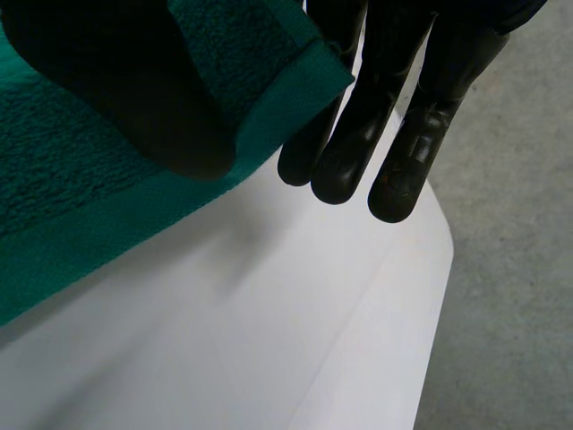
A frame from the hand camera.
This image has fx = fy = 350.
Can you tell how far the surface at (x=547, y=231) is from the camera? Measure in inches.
Estimated at 20.6 in.
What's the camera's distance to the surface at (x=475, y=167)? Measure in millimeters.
Around 538 mm.
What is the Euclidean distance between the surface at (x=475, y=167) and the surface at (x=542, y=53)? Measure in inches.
Somewhere around 6.6 in.
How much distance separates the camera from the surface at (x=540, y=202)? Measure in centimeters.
About 51.4 cm.
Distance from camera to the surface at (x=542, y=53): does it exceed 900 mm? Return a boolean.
false
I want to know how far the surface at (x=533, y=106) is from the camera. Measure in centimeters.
Around 47.3 cm.
